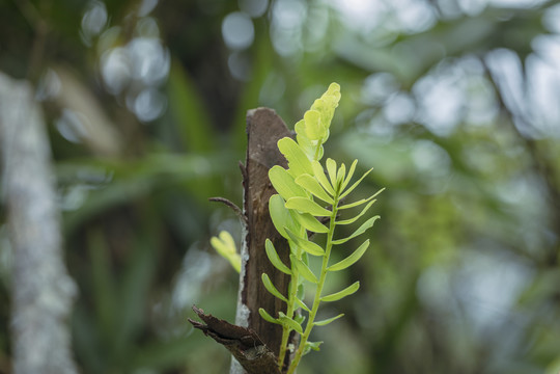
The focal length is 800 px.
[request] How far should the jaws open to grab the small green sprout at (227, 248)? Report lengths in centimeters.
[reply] 1.1 centimeters
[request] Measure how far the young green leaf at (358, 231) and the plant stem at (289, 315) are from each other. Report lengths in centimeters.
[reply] ~5.5 centimeters
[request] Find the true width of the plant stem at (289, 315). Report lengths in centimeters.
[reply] Approximately 0.3 centimeters.
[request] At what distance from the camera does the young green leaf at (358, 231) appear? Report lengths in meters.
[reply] Approximately 0.408 meters.
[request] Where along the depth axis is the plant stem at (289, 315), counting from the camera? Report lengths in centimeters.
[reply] 41.1 centimeters, roughly.
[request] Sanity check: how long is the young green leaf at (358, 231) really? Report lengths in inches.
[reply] It's 1.0 inches long.
